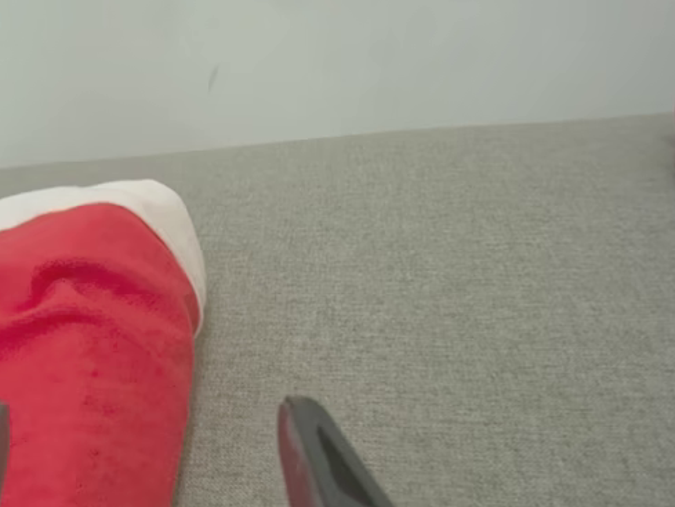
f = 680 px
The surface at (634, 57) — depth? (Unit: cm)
57.7 centimeters
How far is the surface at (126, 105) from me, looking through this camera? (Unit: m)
0.576 meters
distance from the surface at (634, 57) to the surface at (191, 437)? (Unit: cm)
49.1 centimeters
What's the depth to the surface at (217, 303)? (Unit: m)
0.252 meters
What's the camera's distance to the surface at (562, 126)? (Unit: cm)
41.2 centimeters
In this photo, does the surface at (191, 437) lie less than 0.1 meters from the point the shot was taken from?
No
